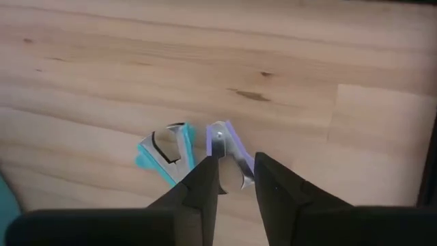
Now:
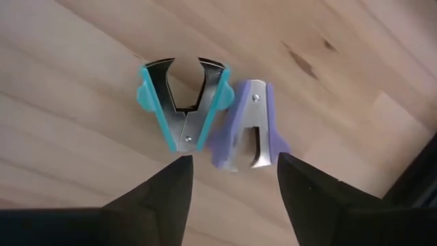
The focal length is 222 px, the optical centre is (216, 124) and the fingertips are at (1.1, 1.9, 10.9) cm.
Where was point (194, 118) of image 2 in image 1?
[181, 163]
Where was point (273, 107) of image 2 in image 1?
[236, 136]
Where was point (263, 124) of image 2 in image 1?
[234, 151]
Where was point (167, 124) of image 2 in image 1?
[167, 173]
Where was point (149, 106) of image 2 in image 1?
[146, 166]
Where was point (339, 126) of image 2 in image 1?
[314, 128]
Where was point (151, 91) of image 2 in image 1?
[147, 156]
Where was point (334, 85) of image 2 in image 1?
[288, 99]
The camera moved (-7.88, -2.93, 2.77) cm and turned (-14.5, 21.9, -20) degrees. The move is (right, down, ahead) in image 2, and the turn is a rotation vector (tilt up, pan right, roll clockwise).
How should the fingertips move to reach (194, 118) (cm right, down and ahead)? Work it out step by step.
Same point in image 1: (181, 163)
Lens distortion: small
With the camera's turn undone = (181, 163) rotated by (14.5, -21.9, 20) degrees = (82, 75)
Parallax in x = 82 − 194 = -112 px
Pixels from centre = 82 − 216 = -134 px
Depth = (focal length × move right − pixels from centre × move ahead) ÷ parallax = (222 × (-7.88) − (-134) × 2.77) ÷ (-112) = (-1749.36 − (-371.18)) ÷ (-112) = -1378.18 ÷ (-112) = 12.3 cm
Right of the camera = (x − centre x) × depth ÷ focal length = (194 − 216) × 12.3 ÷ 222 = -1.2 cm
Down from the camera = (y − centre y) × depth ÷ focal length = (118 − 124) × 12.3 ÷ 222 = -0.3 cm
From the fingertips = (right, down, depth) − fingertips = (-1.2, -0.3, 12.3) − (1.1, 1.9, 10.9) = (-2.3, -2.2, 1.4) cm
Between the fingers? no
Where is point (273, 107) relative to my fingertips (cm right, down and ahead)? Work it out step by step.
Same point in image 1: (236, 136)
Lens distortion: small
With the camera's turn undone = (236, 136) rotated by (14.5, -21.9, 20) degrees = (155, 70)
Parallax in x = 155 − 273 = -118 px
Pixels from centre = 155 − 216 = -61 px
Depth = (focal length × move right − pixels from centre × move ahead) ÷ parallax = (222 × (-7.88) − (-61) × 2.77) ÷ (-118) = (-1749.36 − (-168.97)) ÷ (-118) = -1580.39 ÷ (-118) = 13.4 cm
Right of the camera = (x − centre x) × depth ÷ focal length = (273 − 216) × 13.4 ÷ 222 = 3.4 cm
Down from the camera = (y − centre y) × depth ÷ focal length = (107 − 124) × 13.4 ÷ 222 = -1.0 cm
From the fingertips = (right, down, depth) − fingertips = (3.4, -1.0, 13.4) − (1.1, 1.9, 10.9) = (2.3, -2.9, 2.5) cm
Between the fingers? no
